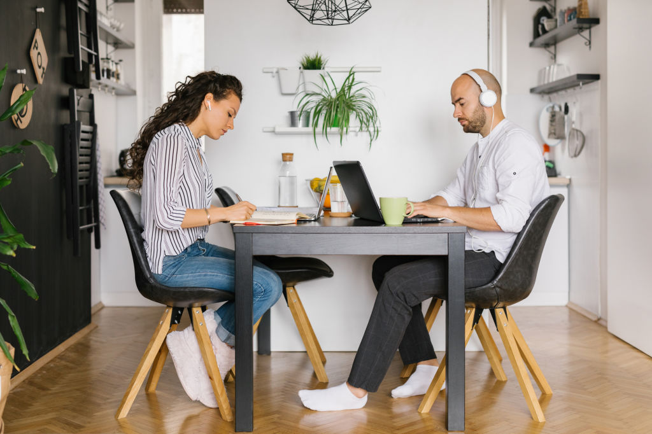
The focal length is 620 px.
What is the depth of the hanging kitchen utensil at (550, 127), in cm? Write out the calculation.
Endpoints: (551, 102), (553, 146)
Actual size ≈ 33.6 cm
Size in the image = √((553 - 551)² + (146 - 102)²) = 44 px
Distance = focal length × actual size / size in the image = 620 × 33.6 / 44 = 473.5 cm
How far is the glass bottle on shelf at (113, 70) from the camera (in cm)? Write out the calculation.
Endpoints: (113, 59), (113, 79)
Actual size ≈ 14.6 cm
Size in the image = 79 - 59 = 20 px
Distance = focal length × actual size / size in the image = 620 × 14.6 / 20 = 452.6 cm
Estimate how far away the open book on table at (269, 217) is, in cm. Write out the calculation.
Endpoints: (229, 220), (297, 220)
Actual size ≈ 24.8 cm
Size in the image = 297 - 229 = 68 px
Distance = focal length × actual size / size in the image = 620 × 24.8 / 68 = 226.1 cm
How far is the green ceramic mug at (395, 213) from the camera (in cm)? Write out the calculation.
Endpoints: (380, 208), (411, 208)
Actual size ≈ 11.2 cm
Size in the image = 411 - 380 = 31 px
Distance = focal length × actual size / size in the image = 620 × 11.2 / 31 = 224.0 cm
